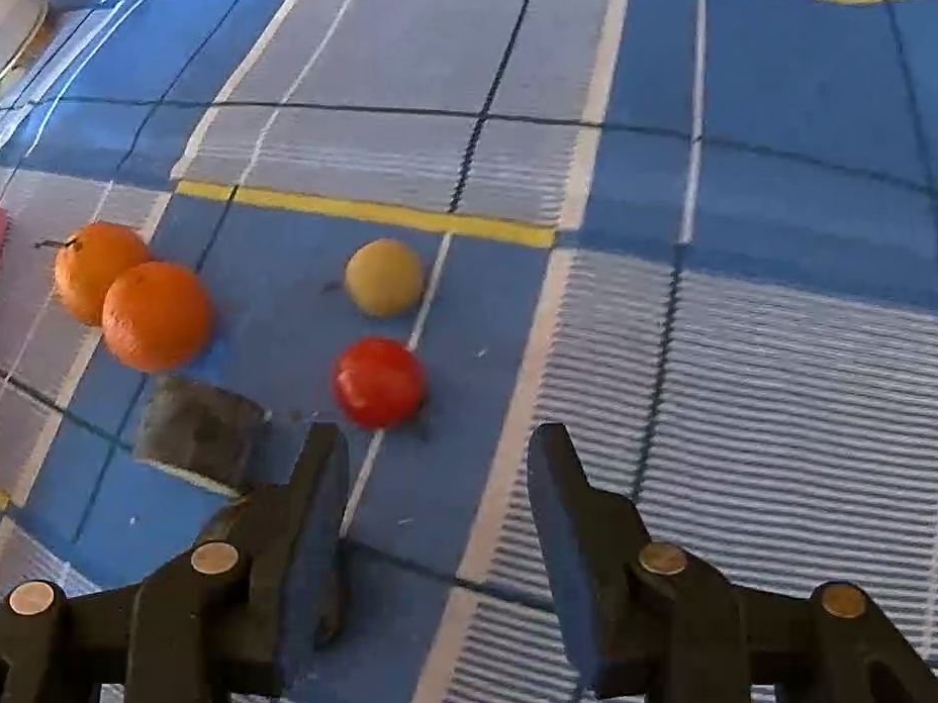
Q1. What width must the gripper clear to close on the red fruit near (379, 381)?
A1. 0.027 metres

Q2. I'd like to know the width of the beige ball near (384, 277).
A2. 0.026 metres

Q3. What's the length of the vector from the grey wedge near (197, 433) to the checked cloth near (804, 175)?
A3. 0.210 metres

